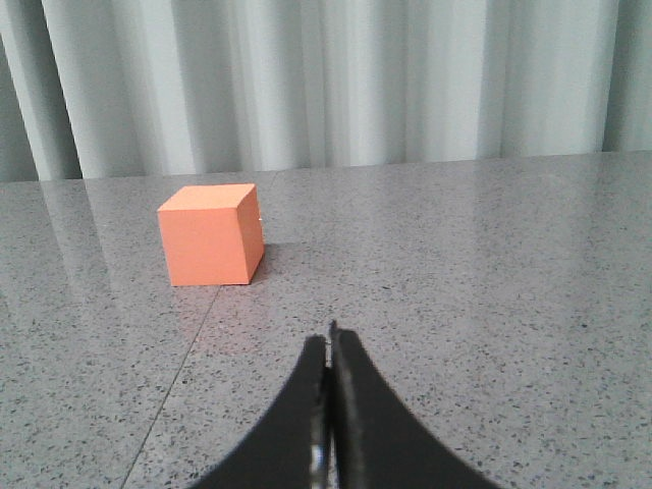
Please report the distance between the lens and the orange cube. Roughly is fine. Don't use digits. thirty-seven centimetres
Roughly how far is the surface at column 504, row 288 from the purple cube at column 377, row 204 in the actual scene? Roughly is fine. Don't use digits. not found
